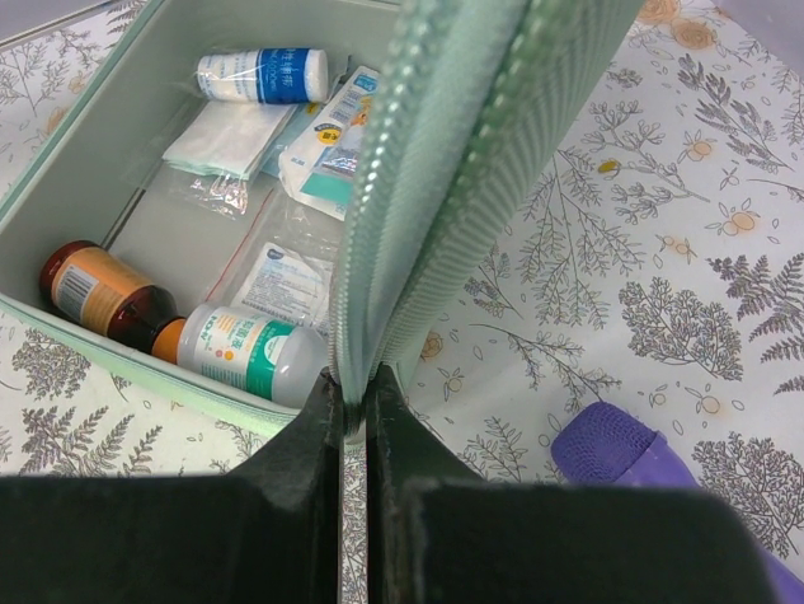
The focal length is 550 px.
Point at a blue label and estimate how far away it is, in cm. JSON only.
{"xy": [280, 83], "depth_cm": 35.0}
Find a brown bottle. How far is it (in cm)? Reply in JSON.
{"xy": [93, 286], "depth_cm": 30.0}
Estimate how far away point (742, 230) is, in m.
0.330
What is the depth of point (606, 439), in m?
0.247
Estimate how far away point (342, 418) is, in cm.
10.4
